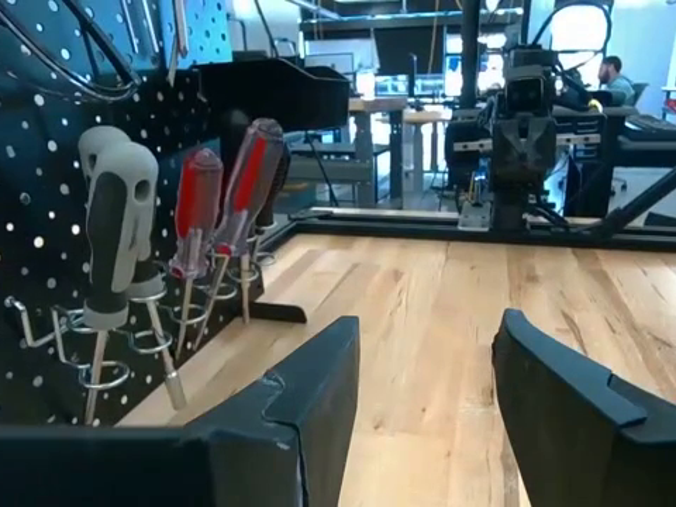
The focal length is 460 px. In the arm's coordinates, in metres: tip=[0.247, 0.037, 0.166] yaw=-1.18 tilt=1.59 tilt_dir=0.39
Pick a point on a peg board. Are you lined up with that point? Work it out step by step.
Peg board: at (11, 192)
Going straight down, the gripper lands: below the image
Offset right in the image ≈ -0.206 m
Offset up in the image ≈ 0.136 m
Image right, in the arm's axes = (cos(yaw), sin(yaw)) = (cos(-1.18), sin(-1.18)) = (0.381, -0.925)
Image up, in the arm's axes = (-sin(yaw), cos(yaw)) = (0.925, 0.381)
Move = offset right × image right + offset up × image up = -0.206 × (0.381, -0.925) + 0.136 × (0.925, 0.381) = (0.047, 0.242) m
Target = tip + move = (0.247, 0.037) + (0.047, 0.242) = (0.294, 0.279) m
Length of the move = √(0.047² + 0.242²) = 0.247 m
Lined up (within 0.02 m)? 0.247 ≥ 0.02, so no
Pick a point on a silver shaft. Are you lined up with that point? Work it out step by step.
Silver shaft: at (102, 333)
Going straight down, the gripper lands: below the image
Offset right in the image ≈ -0.168 m
Offset up in the image ≈ 0.121 m
Image right, in the arm's axes = (cos(yaw), sin(yaw)) = (cos(-1.18), sin(-1.18)) = (0.381, -0.925)
Image up, in the arm's axes = (-sin(yaw), cos(yaw)) = (0.925, 0.381)
Move = offset right × image right + offset up × image up = -0.168 × (0.381, -0.925) + 0.121 × (0.925, 0.381) = (0.048, 0.202) m
Target = tip + move = (0.247, 0.037) + (0.048, 0.202) = (0.295, 0.239) m
Length of the move = √(0.048² + 0.202²) = 0.208 m
Lined up (within 0.02 m)? 0.208 ≥ 0.02, so no
